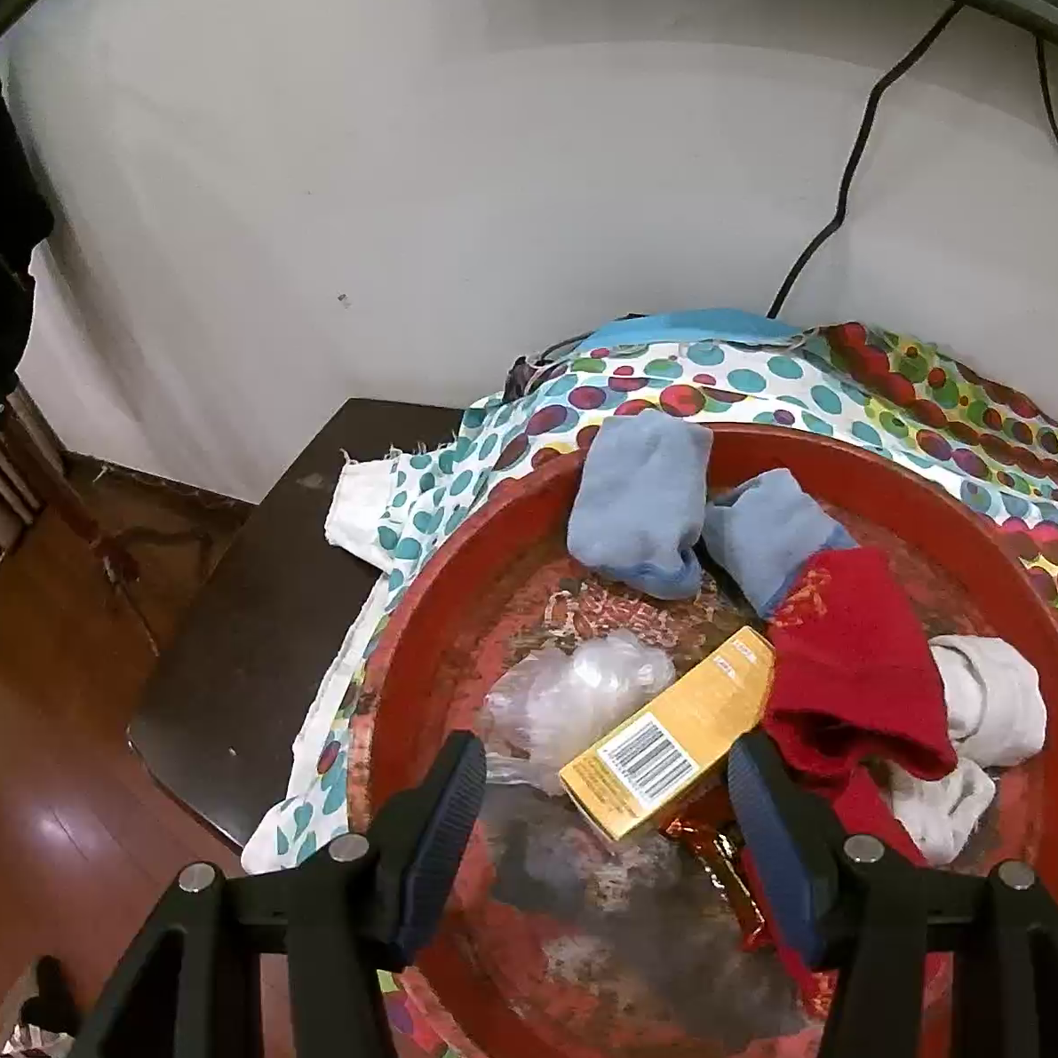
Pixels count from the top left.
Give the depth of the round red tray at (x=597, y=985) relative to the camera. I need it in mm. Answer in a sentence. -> Seen from the camera, the round red tray at (x=597, y=985) lies at a depth of 167 mm.
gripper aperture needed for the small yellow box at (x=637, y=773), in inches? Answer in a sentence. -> The physical width of the small yellow box at (x=637, y=773) comes out to 1.2 in.
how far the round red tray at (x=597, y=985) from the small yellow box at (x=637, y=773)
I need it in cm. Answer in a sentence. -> The segment joining the round red tray at (x=597, y=985) and the small yellow box at (x=637, y=773) has a length of 9.2 cm.
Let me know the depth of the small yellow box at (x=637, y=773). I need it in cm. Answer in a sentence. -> The small yellow box at (x=637, y=773) lies at roughly 16.5 cm from the camera.
